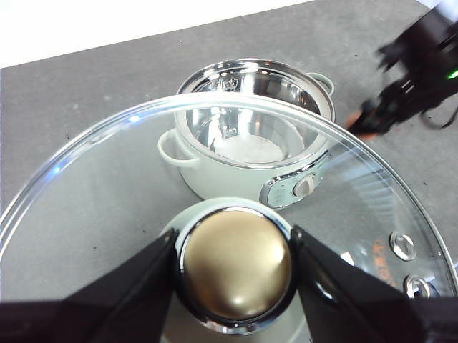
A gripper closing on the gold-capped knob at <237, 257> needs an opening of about 0.04 m.
